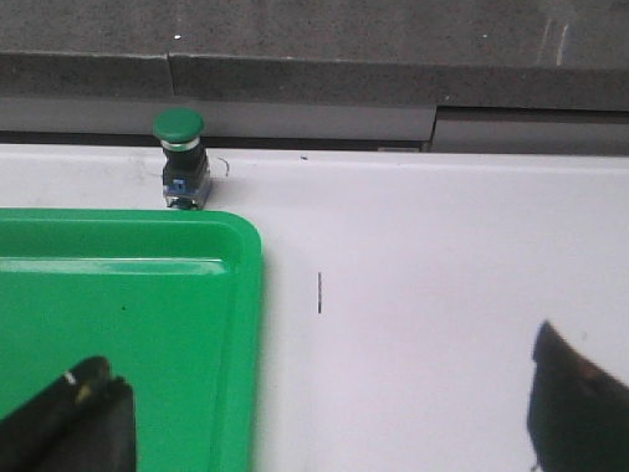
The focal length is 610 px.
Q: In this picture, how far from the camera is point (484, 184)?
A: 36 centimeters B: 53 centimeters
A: B
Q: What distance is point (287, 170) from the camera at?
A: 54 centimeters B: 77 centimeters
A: A
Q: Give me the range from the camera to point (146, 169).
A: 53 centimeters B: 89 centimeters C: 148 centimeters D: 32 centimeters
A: A
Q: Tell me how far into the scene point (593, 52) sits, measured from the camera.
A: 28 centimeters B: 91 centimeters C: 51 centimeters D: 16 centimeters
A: C
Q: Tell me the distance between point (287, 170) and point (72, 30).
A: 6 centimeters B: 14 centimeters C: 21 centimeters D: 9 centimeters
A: C
